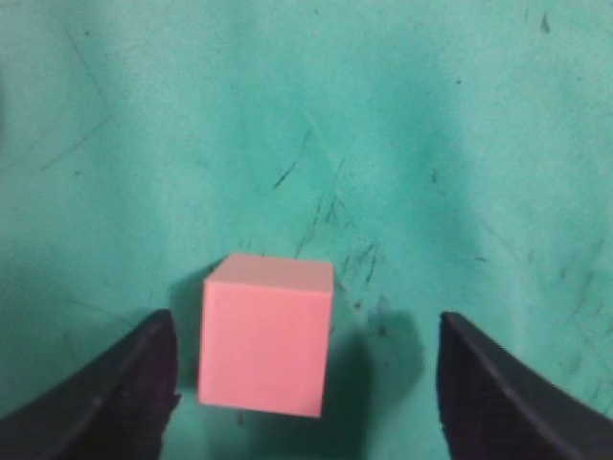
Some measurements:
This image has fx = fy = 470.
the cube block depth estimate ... 11.5 cm.
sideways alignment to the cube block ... Left: 0.9 cm.
